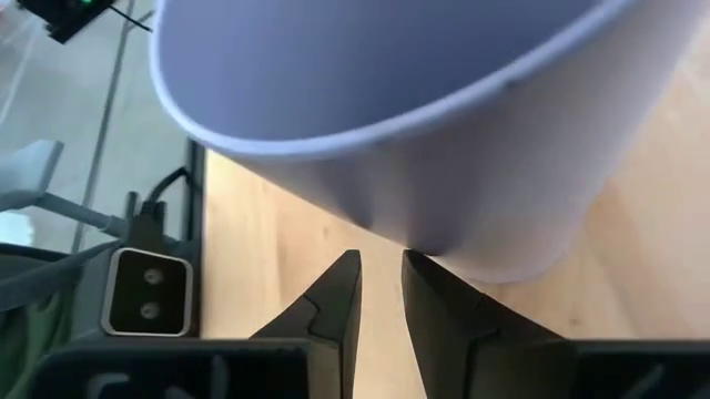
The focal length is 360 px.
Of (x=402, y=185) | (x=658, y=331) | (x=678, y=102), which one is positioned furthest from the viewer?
(x=678, y=102)

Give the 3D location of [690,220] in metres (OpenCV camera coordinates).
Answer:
(0.103, 0.006, 0.108)

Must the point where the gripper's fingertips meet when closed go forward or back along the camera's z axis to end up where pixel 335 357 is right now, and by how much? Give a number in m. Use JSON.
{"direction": "back", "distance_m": 0.052}

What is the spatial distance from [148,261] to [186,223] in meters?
0.036

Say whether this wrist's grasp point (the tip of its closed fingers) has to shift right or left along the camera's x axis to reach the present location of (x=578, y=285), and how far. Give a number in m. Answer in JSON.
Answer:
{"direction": "right", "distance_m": 0.062}

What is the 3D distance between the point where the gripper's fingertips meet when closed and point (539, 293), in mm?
54

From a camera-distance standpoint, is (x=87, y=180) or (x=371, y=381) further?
(x=87, y=180)

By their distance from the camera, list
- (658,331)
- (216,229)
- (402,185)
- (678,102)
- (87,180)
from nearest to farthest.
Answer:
(402,185) → (658,331) → (678,102) → (216,229) → (87,180)

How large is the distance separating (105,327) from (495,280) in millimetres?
167

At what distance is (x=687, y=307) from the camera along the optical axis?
101 mm

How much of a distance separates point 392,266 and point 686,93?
0.393 ft

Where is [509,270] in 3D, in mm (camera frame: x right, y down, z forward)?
(50, 22, 113)

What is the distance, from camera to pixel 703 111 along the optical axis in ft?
0.387

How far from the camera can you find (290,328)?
61mm

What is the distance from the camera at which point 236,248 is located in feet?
0.624

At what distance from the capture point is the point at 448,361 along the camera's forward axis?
0.074 meters

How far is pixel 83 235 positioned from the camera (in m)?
1.672

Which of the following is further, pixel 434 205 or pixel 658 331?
pixel 658 331

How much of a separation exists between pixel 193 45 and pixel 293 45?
0.032m

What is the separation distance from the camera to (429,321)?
0.278 ft

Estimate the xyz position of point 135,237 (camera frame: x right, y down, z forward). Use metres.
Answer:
(-0.119, 0.020, 0.197)

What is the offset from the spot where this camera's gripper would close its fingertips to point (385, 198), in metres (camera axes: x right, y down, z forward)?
(-0.005, -0.019, -0.045)

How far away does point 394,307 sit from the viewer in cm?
13.9

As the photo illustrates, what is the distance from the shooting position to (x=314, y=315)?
66 millimetres

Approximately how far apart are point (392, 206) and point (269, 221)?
5.08 inches

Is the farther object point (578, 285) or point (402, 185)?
point (578, 285)

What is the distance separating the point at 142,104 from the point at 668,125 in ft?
6.648
